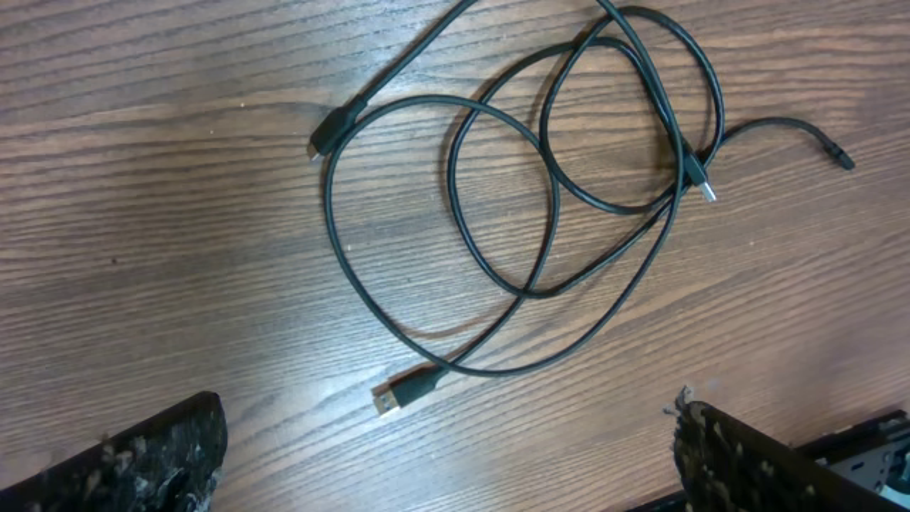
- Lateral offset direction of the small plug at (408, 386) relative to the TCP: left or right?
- left
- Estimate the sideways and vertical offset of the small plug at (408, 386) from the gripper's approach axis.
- left: 2.9 cm; down: 12.6 cm
